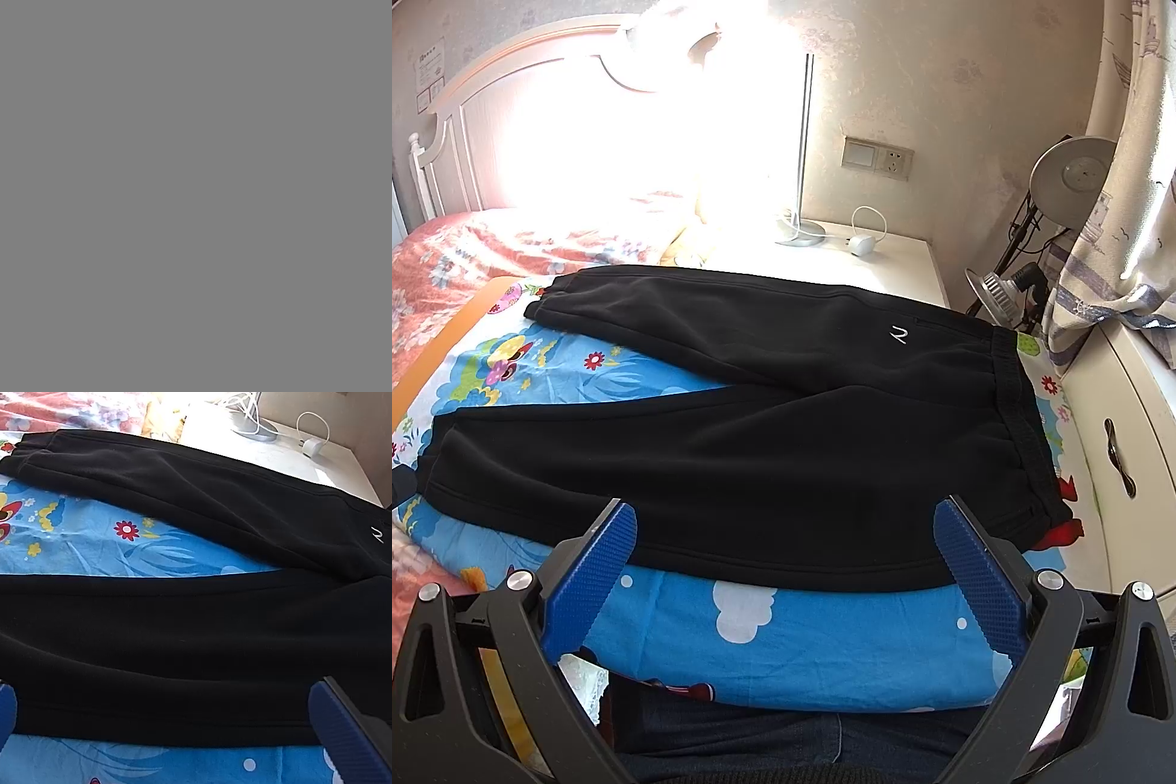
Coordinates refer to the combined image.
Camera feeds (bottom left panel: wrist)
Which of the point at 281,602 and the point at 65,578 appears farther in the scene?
the point at 281,602

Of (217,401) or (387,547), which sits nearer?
(387,547)

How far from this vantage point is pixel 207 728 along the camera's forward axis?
0.306 meters

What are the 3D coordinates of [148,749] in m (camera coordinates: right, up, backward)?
(-0.040, -0.143, -0.288)

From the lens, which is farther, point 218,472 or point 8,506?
point 218,472

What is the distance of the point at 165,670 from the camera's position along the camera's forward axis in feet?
1.074

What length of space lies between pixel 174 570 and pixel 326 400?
797 millimetres

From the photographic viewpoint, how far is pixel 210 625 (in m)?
0.375

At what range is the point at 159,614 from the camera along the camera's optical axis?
36.9 cm

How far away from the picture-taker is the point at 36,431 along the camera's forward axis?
1.943 feet

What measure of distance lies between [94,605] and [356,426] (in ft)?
3.151

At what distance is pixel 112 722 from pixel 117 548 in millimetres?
213

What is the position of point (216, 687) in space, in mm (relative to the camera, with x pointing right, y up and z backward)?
(20, -93, -324)

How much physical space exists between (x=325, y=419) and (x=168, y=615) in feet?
2.827

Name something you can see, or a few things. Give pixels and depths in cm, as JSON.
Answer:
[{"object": "blue cartoon-print sheet", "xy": [50, 551], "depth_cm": 40.4}]

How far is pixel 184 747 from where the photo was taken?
29.6cm

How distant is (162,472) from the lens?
0.509 m

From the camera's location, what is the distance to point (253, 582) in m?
0.427
